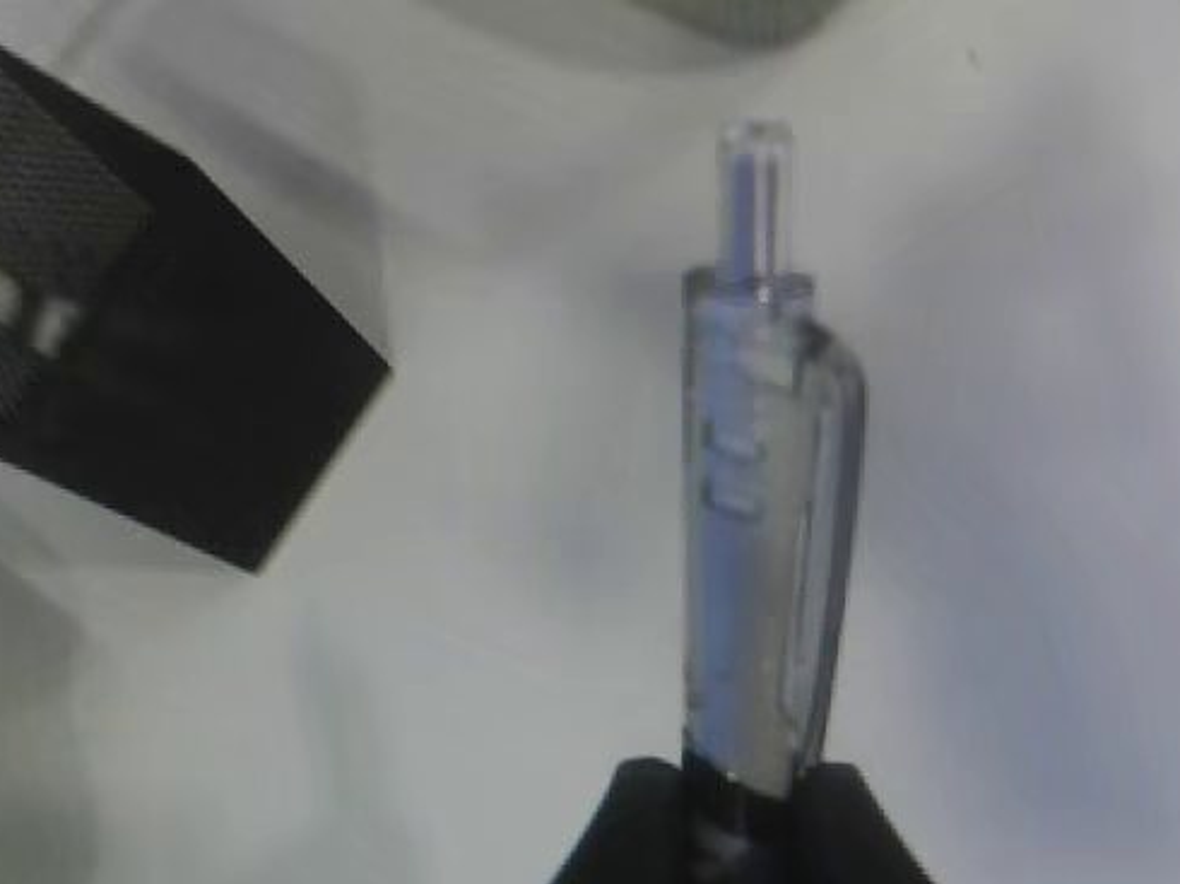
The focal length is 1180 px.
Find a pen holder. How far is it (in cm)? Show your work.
Position in the image: (150, 362)
Edge pixels: (8, 460), (187, 161)
Size in pixels = √((187 − 8)² + (460 − 161)²) = 348 px
Real size ≈ 7.2 cm
Depth = focal length × real size / size in pixels = 1180 × 7.2 / 348 = 24.4 cm
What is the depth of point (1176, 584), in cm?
31.5
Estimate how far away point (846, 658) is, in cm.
31.9
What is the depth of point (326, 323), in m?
0.303
